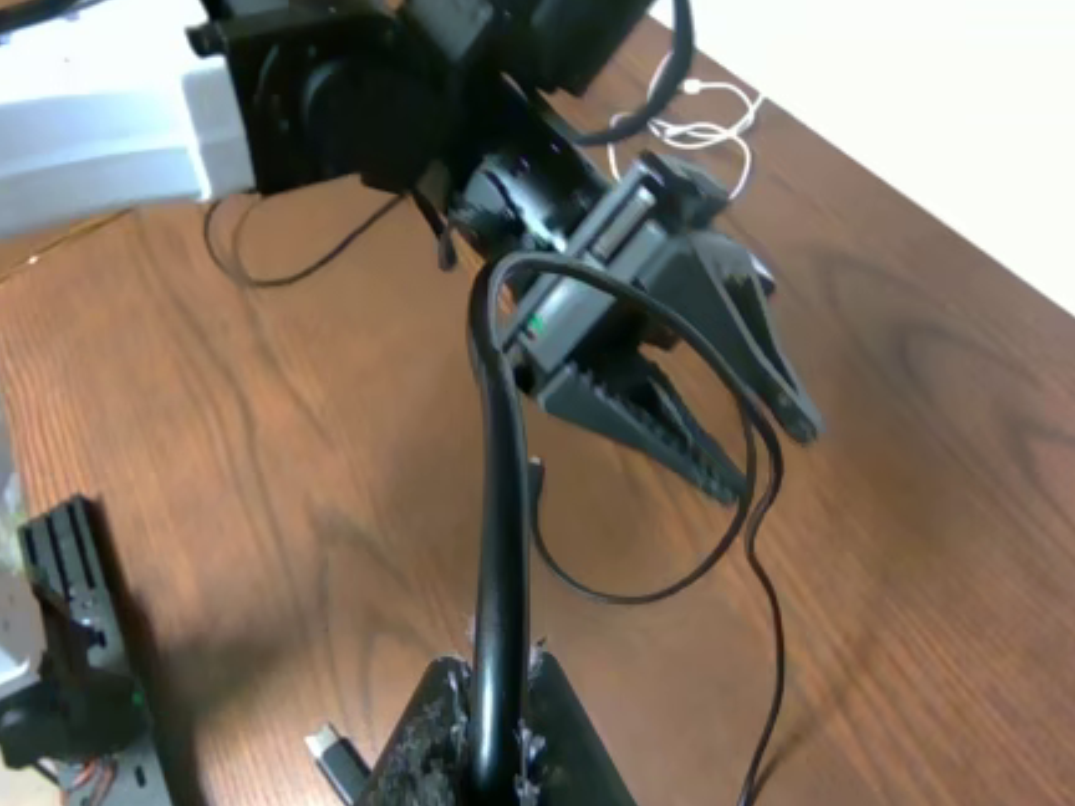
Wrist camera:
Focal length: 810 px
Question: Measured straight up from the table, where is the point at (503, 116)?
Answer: 35.6 centimetres.

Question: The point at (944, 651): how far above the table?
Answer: 0.0 centimetres.

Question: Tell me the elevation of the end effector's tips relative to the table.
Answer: 45.3 centimetres.

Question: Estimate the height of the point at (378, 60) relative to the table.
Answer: 40.5 centimetres.

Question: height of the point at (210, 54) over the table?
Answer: 42.6 centimetres.

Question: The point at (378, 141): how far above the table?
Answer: 38.0 centimetres.

